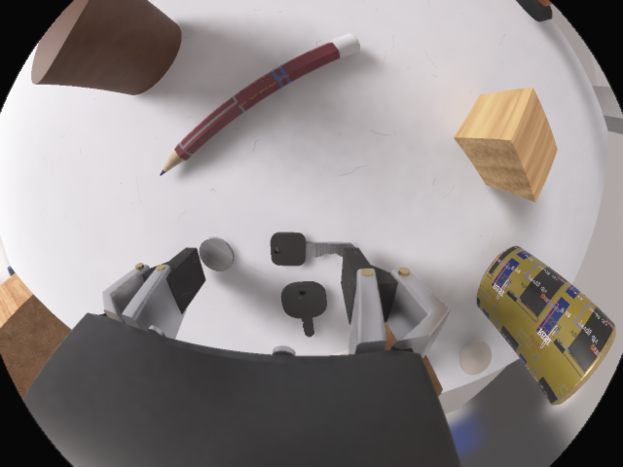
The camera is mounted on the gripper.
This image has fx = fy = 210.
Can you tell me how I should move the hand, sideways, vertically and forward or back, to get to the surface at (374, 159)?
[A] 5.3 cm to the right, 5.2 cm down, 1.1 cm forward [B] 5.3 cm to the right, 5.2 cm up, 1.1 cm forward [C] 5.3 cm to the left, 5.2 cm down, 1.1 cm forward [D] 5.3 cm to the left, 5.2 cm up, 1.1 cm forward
B
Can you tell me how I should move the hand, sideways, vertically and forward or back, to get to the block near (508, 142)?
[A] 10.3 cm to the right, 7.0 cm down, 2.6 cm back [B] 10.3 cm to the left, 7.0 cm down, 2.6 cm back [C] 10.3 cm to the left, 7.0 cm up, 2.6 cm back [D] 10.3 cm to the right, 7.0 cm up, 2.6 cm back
D
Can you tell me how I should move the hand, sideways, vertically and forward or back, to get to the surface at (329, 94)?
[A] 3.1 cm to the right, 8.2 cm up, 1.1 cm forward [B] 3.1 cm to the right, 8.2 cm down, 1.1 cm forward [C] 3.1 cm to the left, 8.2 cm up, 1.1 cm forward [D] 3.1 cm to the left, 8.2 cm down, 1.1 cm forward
A
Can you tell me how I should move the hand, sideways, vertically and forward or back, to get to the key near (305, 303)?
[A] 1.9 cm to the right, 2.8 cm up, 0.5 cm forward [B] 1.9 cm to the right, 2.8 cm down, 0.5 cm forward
B
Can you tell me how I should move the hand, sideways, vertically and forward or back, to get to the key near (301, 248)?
1.7 cm to the right, 0.8 cm up, 0.6 cm forward
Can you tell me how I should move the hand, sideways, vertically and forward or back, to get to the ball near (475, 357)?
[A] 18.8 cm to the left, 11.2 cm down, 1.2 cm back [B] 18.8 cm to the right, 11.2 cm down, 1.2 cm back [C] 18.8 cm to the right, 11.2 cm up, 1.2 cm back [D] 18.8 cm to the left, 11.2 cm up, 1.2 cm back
B
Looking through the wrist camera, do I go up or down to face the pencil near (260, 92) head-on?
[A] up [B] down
A
